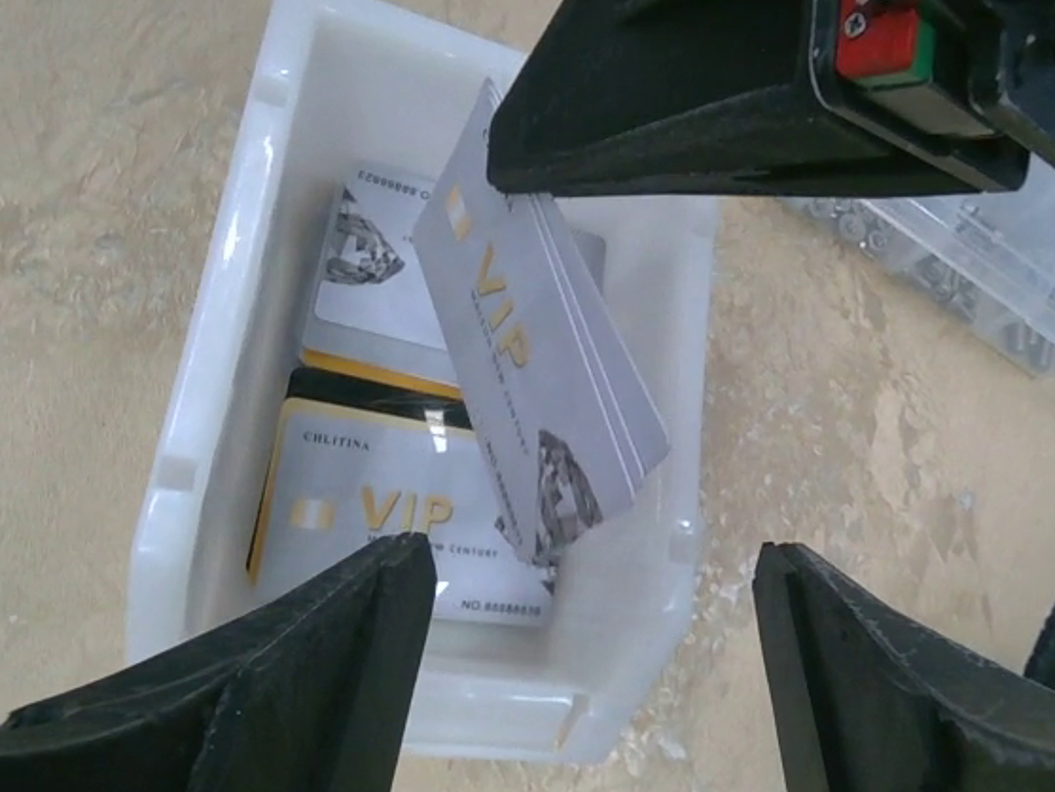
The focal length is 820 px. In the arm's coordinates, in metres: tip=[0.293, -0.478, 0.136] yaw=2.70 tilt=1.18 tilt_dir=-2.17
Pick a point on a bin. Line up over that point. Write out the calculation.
Bin: pixel (214, 353)
Spot straight below the gripper: (475, 609)
Gap right in the picture ≈ -0.071 m
Gap up in the picture ≈ 0.043 m
Picture right, in the arm's axes = (cos(yaw), sin(yaw)) = (cos(2.70), sin(2.70)) = (-0.904, 0.427)
Picture up, in the arm's axes = (-sin(yaw), cos(yaw)) = (-0.427, -0.904)
Move = gap right · picture right + gap up · picture up = -0.071 · (-0.904, 0.427) + 0.043 · (-0.427, -0.904) = (0.046, -0.069) m
Goal = tip + move = (0.293, -0.478) + (0.046, -0.069) = (0.339, -0.547) m
Length of the move = √(0.046² + (-0.069)²) = 0.083 m
Already lined up (within 0.02 m)? 0.083 ≥ 0.02, so no
